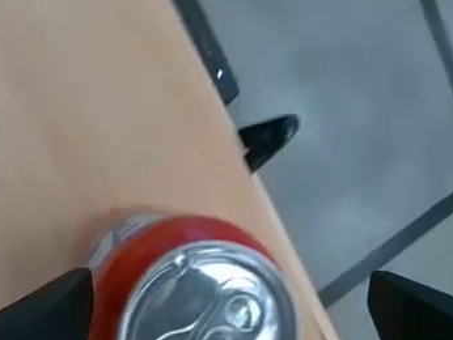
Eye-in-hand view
- Give me the fingertip distance to the silver pull-tab lid.
- about 2.2cm
